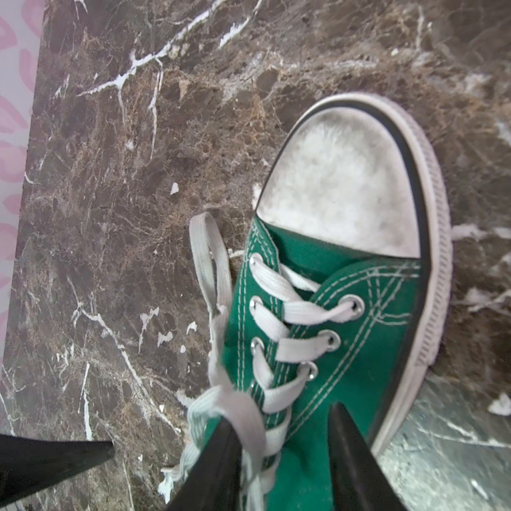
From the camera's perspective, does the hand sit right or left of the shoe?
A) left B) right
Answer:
A)
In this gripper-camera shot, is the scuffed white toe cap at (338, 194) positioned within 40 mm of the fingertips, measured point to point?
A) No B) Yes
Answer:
A)
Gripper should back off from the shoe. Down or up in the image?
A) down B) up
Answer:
A)
